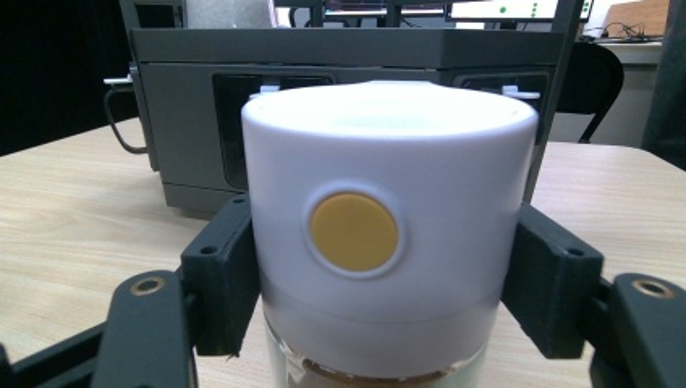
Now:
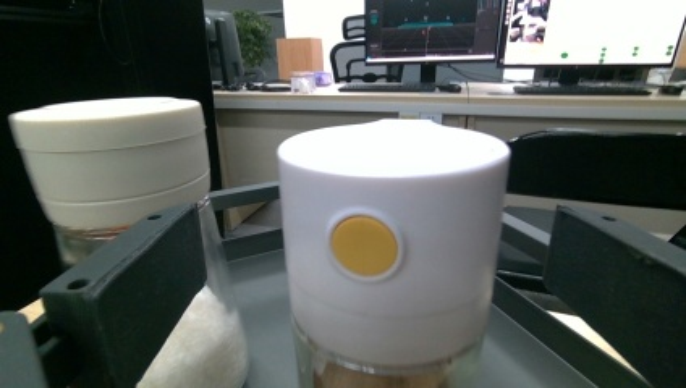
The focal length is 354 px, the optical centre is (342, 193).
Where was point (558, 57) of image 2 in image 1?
[498, 11]
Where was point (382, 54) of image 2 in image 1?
[341, 7]
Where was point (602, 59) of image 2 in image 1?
[534, 13]
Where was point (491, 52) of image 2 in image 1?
[440, 7]
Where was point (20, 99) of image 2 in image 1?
out of view
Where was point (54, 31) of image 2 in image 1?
out of view
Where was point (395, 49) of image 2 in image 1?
[353, 2]
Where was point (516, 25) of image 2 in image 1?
out of view
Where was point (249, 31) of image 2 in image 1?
out of view
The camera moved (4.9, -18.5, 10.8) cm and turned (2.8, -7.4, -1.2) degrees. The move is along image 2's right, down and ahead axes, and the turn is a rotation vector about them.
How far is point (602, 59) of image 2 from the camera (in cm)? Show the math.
Match in image 1: (534, 13)
Lens distortion: small
With the camera's turn undone = (534, 13) rotated by (-2.8, 7.4, 1.2) degrees = (596, 25)
Parallax in y = 25 - 59 = -34 px
Pixels from centre = 25 - 193 = -168 px
Depth = (focal length * move down - pixels from centre * move ahead) / parallax = (354 * (-18.5) - (-168) * 10.8) / (-34) = (-6549 - (-1814.4)) / (-34) = -4734.6 / (-34) = 139.3 cm
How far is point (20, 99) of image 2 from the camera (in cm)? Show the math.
Match in image 1: out of view, so can't triangulate
Depth by eye ~ 117.0 cm
